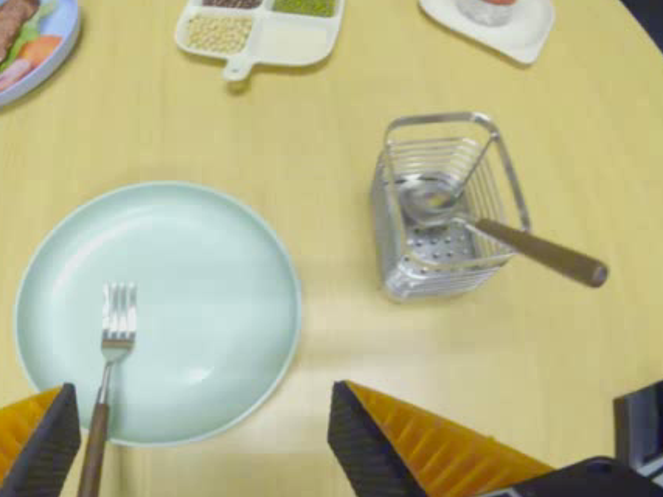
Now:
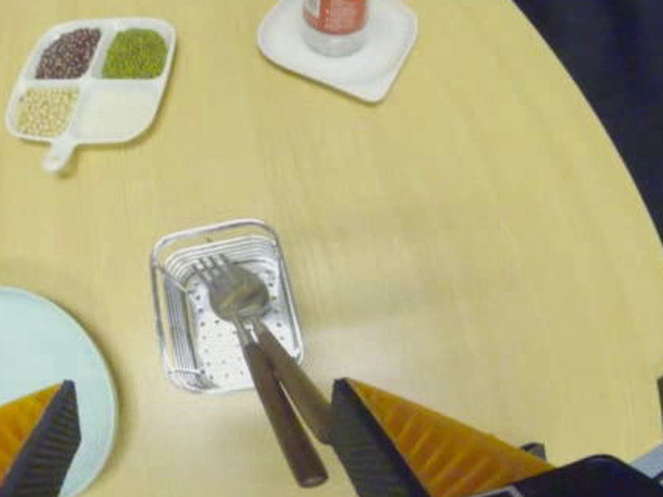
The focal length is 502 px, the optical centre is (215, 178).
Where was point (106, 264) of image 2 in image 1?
[284, 175]
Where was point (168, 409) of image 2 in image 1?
[343, 321]
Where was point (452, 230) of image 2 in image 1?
[592, 177]
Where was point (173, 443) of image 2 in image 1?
[344, 359]
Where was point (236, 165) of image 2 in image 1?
[409, 100]
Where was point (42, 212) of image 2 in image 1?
[213, 123]
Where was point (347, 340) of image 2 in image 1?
[514, 261]
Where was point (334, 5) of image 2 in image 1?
out of view
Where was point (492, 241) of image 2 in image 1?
[623, 190]
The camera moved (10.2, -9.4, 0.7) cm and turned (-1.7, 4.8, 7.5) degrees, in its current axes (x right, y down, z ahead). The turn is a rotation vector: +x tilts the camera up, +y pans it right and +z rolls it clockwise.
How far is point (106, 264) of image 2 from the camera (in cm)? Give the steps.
Match in image 1: (284, 175)
Lens distortion: too large to triangulate
Estimated depth ~ 37.2 cm
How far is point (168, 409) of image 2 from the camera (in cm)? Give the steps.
Match in image 1: (343, 321)
Lens distortion: too large to triangulate
Estimated depth ~ 30.8 cm
